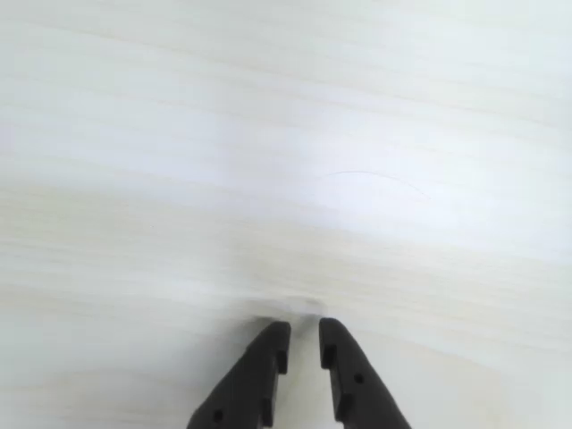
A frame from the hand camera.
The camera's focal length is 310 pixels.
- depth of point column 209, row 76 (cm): 12.7
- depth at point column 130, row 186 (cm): 12.7
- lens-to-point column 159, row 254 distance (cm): 12.7
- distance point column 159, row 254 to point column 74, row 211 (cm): 3.8
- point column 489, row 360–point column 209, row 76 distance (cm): 16.6
